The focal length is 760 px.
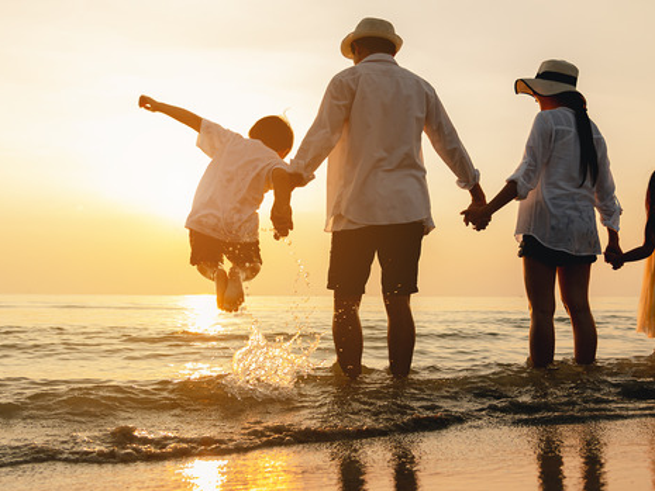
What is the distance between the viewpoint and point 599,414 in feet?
13.4

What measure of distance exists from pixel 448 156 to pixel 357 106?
2.67 ft

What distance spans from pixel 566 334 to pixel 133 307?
20706mm

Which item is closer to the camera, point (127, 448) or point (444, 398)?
point (127, 448)

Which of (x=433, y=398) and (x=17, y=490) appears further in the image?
(x=433, y=398)

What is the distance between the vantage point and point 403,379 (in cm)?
524

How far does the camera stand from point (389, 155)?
5.12 metres

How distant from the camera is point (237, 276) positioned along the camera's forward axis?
5.94 metres

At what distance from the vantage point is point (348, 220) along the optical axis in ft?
16.9

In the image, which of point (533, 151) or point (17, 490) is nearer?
point (17, 490)

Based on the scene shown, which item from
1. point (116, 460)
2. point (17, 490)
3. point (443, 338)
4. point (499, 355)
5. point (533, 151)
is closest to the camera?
point (17, 490)

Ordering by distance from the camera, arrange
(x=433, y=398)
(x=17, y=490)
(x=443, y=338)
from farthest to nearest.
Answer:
(x=443, y=338), (x=433, y=398), (x=17, y=490)

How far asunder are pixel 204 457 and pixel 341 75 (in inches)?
117

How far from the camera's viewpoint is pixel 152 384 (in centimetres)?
544

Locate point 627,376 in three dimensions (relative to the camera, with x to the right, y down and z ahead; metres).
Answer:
(2.24, 0.98, 5.59)

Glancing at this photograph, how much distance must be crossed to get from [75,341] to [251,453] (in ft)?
24.5

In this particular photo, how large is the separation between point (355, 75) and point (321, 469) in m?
3.11

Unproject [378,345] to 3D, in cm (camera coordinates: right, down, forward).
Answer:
(66, 130, 988)

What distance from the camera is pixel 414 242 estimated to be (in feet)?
16.9

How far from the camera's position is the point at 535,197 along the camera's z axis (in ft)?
18.6

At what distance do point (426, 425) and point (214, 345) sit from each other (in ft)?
20.5

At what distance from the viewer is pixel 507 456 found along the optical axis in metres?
2.97

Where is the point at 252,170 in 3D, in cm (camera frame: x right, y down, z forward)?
(-55, -55, 565)
